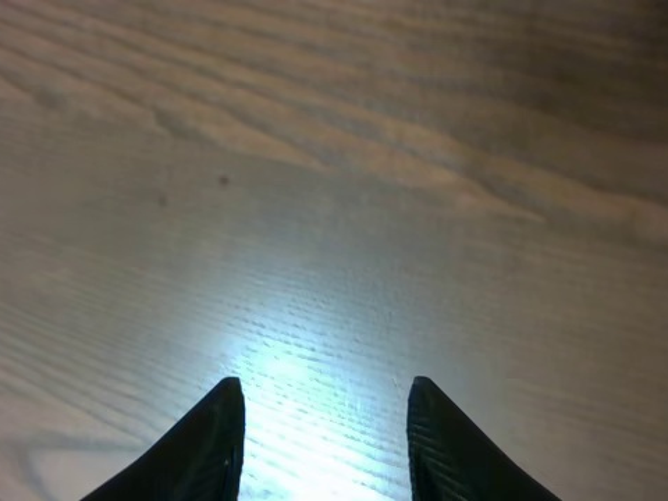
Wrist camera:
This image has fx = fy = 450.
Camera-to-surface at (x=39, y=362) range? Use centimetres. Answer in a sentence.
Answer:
I'd estimate 27.4 centimetres.
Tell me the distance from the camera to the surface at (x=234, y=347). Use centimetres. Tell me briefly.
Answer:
Roughly 25.0 centimetres.
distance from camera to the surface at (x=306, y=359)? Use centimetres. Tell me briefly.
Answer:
About 24.3 centimetres from the camera.
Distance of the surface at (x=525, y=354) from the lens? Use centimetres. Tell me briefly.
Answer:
22.2 centimetres, roughly.
